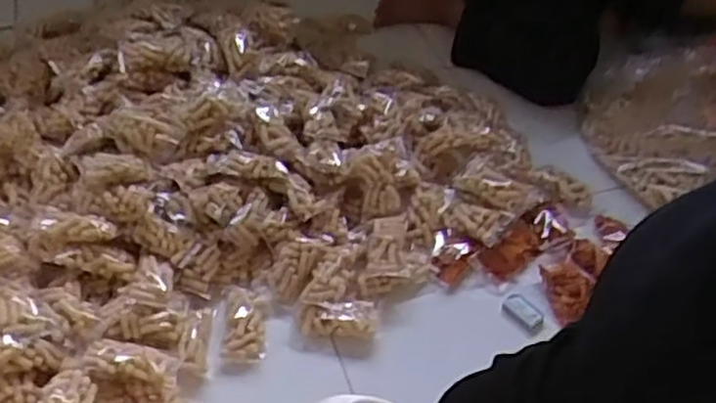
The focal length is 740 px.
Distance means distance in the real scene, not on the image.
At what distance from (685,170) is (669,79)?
166mm

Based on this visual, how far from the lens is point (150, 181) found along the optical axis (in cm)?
103.0

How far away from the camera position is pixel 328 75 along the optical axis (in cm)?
118.9

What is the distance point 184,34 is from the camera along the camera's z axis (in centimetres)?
118.8

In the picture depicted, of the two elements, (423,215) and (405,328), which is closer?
(405,328)

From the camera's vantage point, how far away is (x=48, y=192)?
103.8 cm

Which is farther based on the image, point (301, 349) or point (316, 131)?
point (316, 131)

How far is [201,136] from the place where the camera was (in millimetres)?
1075

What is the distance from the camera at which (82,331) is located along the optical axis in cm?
89.0

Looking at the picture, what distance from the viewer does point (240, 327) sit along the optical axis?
3.125ft

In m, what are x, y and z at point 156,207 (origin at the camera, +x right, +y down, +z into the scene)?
(-0.273, 0.009, 1.001)

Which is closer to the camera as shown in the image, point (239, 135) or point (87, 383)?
point (87, 383)

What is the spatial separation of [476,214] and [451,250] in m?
0.06

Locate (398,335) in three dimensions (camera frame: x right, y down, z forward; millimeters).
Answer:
(54, 176, 974)

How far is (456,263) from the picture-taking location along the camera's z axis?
104.8 centimetres

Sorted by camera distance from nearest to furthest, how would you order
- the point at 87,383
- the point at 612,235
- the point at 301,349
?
the point at 87,383 → the point at 301,349 → the point at 612,235

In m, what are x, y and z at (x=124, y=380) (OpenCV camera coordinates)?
(-0.274, 0.211, 0.865)

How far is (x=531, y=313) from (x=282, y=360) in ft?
1.13

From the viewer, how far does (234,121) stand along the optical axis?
3.622 ft

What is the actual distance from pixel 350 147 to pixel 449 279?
0.822 feet

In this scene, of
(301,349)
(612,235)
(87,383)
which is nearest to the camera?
(87,383)

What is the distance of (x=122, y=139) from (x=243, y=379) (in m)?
0.39

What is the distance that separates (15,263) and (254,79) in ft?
1.44
